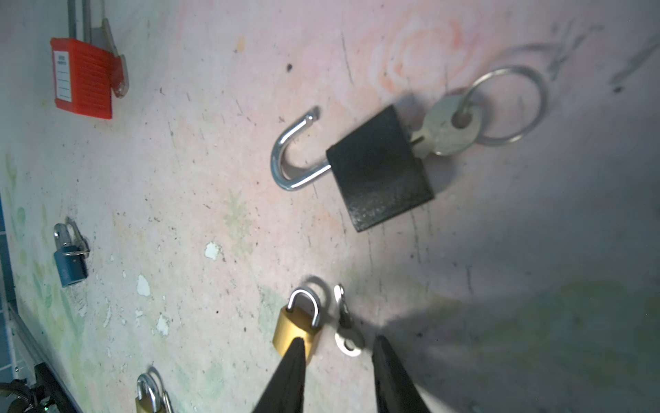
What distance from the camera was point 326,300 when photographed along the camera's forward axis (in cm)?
10.7

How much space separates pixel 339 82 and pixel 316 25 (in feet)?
0.079

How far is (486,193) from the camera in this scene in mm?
73

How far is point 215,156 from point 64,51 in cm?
13.9

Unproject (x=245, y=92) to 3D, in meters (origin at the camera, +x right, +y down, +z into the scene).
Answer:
(-0.045, -0.057, 0.115)

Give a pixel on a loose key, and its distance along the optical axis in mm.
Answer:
(344, 329), 104 mm

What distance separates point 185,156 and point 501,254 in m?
0.167

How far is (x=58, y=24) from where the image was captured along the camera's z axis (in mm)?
203

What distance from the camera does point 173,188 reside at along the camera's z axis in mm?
153

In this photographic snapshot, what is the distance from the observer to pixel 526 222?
70mm

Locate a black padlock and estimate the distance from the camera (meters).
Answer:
(380, 168), 0.075 meters

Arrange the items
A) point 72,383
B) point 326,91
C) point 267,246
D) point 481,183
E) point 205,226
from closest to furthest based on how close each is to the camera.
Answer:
1. point 481,183
2. point 326,91
3. point 267,246
4. point 205,226
5. point 72,383

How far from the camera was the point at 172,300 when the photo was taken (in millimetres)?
171

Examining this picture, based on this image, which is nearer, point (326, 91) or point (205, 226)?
point (326, 91)

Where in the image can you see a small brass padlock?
(296, 330)

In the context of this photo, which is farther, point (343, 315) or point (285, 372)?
point (343, 315)

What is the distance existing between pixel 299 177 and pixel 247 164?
3.7cm

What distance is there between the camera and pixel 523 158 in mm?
68

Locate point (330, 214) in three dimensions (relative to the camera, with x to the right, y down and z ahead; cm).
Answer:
(-0.2, -0.1, 10.1)

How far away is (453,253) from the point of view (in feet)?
0.262
